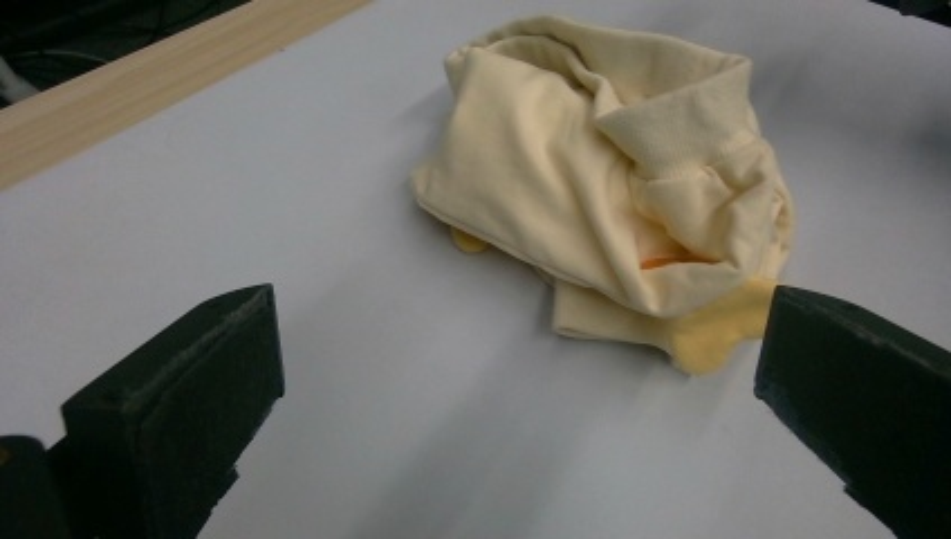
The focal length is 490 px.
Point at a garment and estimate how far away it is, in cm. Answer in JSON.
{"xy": [606, 178], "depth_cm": 18.9}
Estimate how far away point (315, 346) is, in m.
0.206
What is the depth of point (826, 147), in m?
0.311
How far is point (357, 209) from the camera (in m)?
0.251
